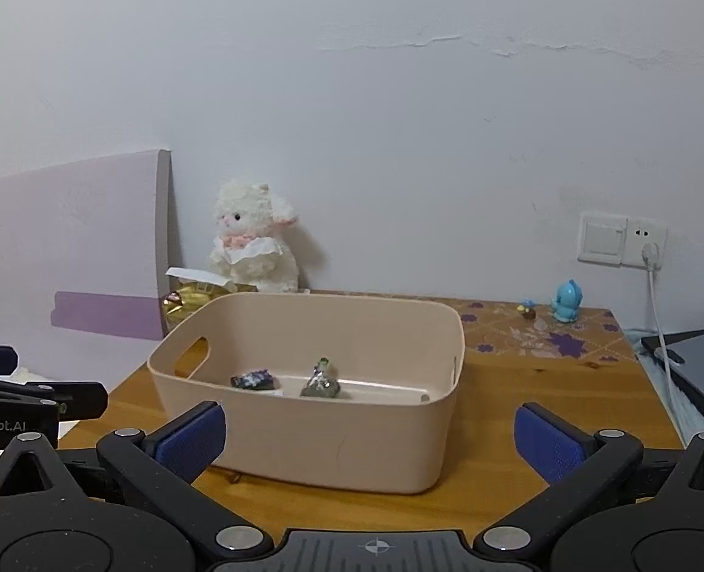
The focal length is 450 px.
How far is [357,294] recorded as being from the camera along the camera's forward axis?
816 mm

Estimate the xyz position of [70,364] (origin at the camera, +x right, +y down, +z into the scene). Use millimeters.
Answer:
(-681, 182, 925)

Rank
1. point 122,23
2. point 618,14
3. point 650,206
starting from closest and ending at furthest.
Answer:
point 618,14
point 650,206
point 122,23

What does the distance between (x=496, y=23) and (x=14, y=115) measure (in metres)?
1.134

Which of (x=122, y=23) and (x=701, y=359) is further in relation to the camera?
(x=122, y=23)

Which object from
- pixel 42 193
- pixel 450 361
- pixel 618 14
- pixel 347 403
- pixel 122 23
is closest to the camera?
pixel 347 403

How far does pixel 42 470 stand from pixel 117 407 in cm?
50.7

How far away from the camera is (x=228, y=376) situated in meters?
0.536

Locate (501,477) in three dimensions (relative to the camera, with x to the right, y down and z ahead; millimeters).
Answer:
(138, 178, 379)

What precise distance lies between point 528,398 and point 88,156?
3.193 ft

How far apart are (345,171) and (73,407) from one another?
25.53 inches

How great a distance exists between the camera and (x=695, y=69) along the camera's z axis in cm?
52.7

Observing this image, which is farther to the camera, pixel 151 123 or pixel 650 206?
pixel 151 123

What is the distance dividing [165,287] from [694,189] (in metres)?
0.992

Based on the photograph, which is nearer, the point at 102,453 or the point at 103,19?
the point at 102,453

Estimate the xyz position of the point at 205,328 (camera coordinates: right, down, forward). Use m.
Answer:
(-0.169, 0.048, 0.500)

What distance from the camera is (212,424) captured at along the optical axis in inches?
4.51

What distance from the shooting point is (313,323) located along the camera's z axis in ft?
1.715

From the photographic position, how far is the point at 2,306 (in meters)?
0.959

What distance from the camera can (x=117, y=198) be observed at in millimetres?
806

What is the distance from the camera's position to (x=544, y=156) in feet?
2.160

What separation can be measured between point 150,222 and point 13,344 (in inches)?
25.05

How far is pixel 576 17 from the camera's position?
0.560 m
